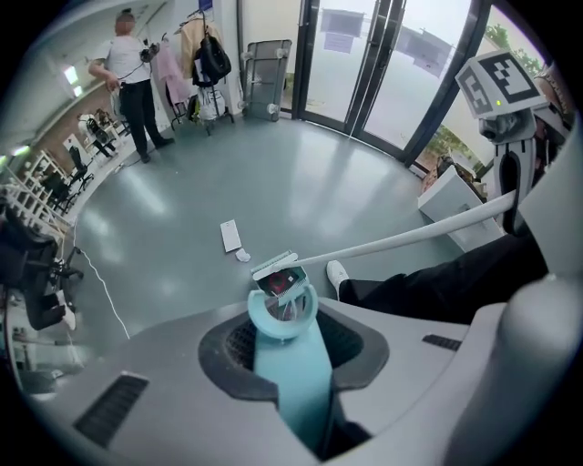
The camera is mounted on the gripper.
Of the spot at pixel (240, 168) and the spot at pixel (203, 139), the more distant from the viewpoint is the spot at pixel (203, 139).
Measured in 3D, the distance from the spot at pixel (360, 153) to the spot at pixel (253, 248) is 1.65 metres.
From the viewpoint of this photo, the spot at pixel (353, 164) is 1.31 metres away.
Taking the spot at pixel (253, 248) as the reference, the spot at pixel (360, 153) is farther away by 0.65 metres.
